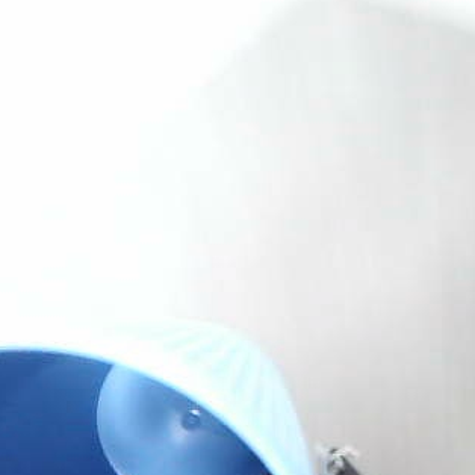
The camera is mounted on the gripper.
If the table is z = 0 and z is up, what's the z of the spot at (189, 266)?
~0 mm

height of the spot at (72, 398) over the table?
~311 mm

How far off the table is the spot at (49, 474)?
~306 mm

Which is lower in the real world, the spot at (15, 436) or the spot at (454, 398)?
the spot at (454, 398)

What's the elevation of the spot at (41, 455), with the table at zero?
~311 mm

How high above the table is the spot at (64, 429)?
~307 mm

